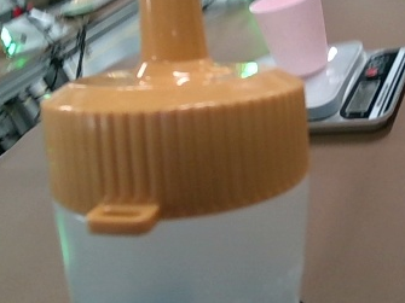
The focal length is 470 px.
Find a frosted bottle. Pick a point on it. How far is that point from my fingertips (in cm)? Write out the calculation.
Where the fingertips would meet: pixel (219, 283), depth ≈ 16.4 cm
Frosted bottle: pixel (184, 255), depth ≈ 8.2 cm
Forward = object depth - fingertip depth = 8.2 - 16.4 = -8.2 cm
Right of the fingertips ≈ -0.1 cm
Down from the fingertips ≈ -3.5 cm
Straight-line distance = √(forward² + right² + down²) = √((-8.2)² + (-0.1)² + (-3.5)²) = 8.9 cm
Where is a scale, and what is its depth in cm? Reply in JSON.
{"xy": [370, 89], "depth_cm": 46.8}
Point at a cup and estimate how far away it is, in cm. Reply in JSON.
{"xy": [295, 28], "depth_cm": 47.3}
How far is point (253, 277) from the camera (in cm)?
8.8
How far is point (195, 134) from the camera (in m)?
0.078
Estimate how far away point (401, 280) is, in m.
0.288
